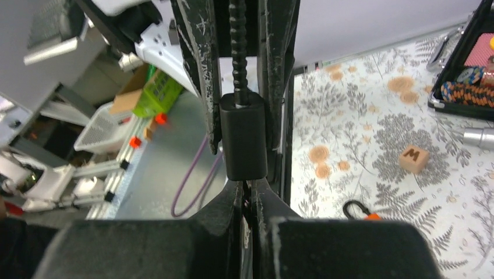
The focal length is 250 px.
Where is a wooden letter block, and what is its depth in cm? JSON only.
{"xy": [414, 157], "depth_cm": 38.2}
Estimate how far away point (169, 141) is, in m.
0.755
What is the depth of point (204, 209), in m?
0.086
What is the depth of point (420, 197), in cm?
37.4
